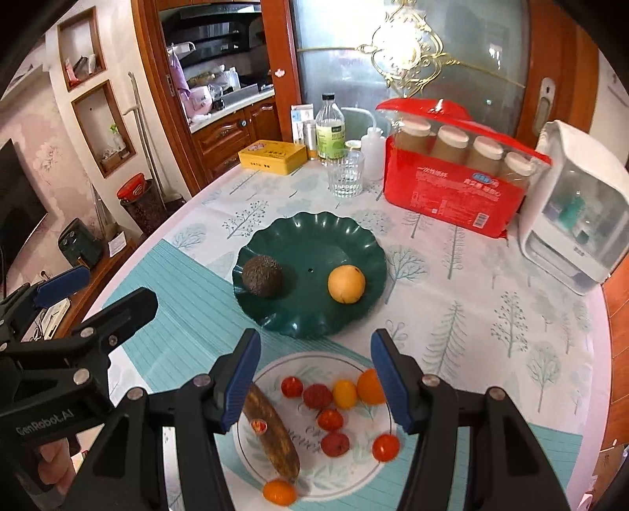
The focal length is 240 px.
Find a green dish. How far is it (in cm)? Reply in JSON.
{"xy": [314, 322], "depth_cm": 32.1}
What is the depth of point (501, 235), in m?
0.404
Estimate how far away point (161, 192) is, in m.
1.292
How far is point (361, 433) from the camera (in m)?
0.238
